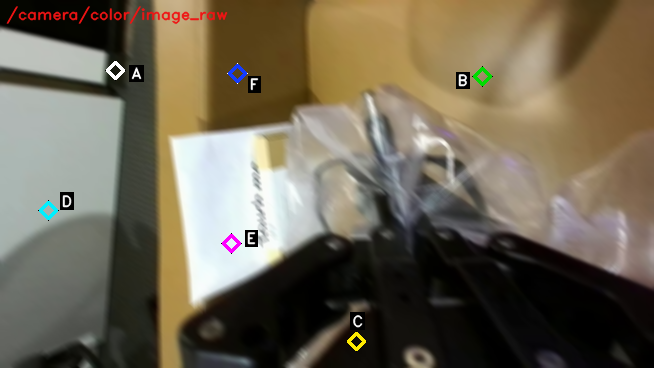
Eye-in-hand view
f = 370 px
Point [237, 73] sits 54.3 cm from the camera.
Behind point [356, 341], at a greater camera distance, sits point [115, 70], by 164.1 cm.
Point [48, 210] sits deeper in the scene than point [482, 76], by 107.4 cm.
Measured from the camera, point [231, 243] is 53.5 cm away.
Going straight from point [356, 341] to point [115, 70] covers 199.8 cm.
